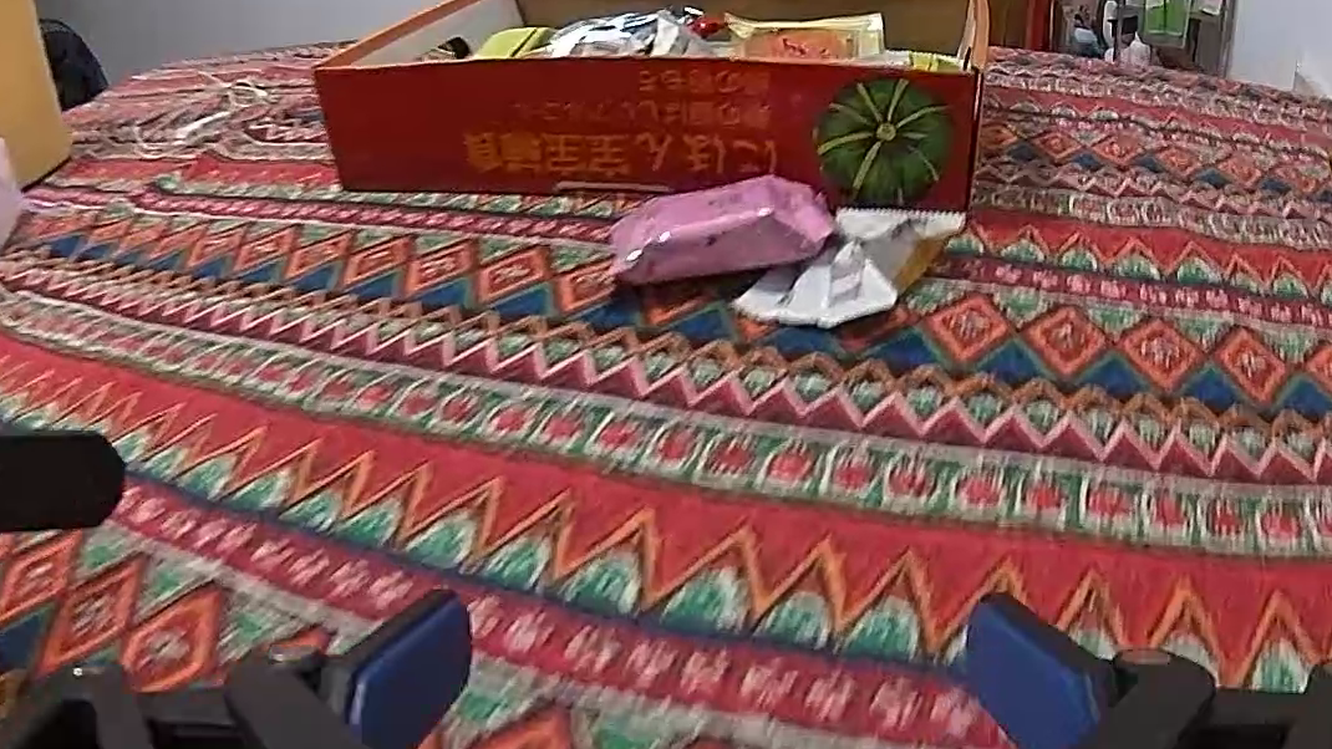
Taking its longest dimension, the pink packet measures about 0.080 m.
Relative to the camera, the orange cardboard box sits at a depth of 0.367 m.
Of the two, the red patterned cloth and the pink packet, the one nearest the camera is the red patterned cloth.
